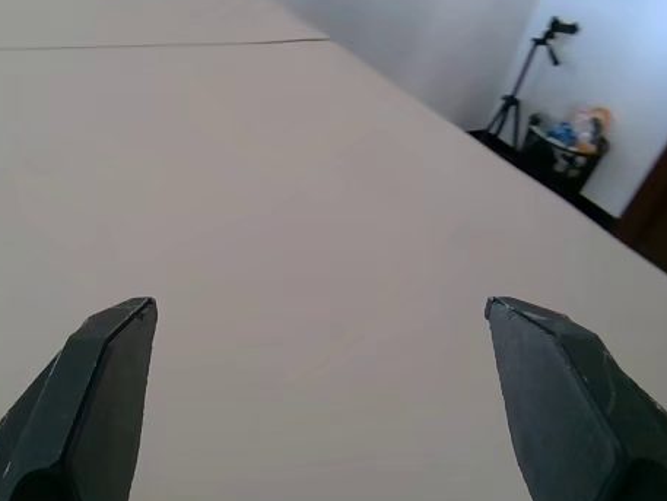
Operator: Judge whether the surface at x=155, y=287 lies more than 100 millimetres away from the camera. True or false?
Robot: True
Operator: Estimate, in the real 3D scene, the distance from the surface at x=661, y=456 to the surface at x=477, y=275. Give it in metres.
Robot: 0.19
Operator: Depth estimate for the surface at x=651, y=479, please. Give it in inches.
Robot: 3
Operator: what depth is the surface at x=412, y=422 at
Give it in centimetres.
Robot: 19
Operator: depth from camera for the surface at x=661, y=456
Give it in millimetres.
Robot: 79
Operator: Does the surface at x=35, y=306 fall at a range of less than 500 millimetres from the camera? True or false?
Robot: True
